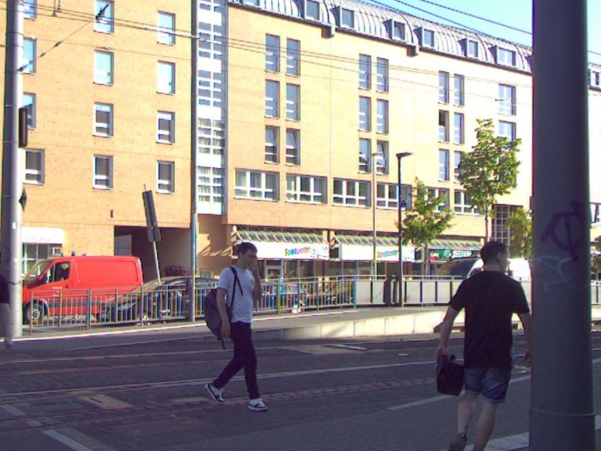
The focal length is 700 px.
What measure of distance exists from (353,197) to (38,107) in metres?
22.2

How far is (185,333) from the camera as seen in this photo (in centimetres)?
1426

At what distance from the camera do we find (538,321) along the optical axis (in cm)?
480

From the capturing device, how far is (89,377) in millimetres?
8870

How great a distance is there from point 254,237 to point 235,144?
553 cm

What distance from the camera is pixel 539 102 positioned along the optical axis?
4860 millimetres

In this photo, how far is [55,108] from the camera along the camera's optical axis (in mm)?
35561

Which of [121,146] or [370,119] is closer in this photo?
[121,146]

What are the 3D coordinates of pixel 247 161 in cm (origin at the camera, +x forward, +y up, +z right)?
(4325, 380, -330)

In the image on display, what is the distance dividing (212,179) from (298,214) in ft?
21.8

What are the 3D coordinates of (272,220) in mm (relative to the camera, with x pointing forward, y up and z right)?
(44252, 310, -1819)

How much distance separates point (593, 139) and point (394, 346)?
58.5 metres

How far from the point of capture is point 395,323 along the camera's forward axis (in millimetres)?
17780

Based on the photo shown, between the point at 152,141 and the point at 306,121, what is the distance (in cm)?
1136

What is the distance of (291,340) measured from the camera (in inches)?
565

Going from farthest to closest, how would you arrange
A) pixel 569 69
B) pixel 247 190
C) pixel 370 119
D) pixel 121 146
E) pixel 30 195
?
pixel 370 119 → pixel 247 190 → pixel 121 146 → pixel 30 195 → pixel 569 69

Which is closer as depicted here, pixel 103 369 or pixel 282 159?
pixel 103 369

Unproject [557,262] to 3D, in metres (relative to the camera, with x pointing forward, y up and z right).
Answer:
(4.77, -0.23, 1.60)

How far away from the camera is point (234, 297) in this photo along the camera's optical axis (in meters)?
7.55

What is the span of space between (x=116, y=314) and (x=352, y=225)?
3396 cm

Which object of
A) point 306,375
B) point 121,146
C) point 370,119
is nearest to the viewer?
point 306,375

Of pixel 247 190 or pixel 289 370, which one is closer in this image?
pixel 289 370

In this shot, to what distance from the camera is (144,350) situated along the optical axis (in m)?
12.0
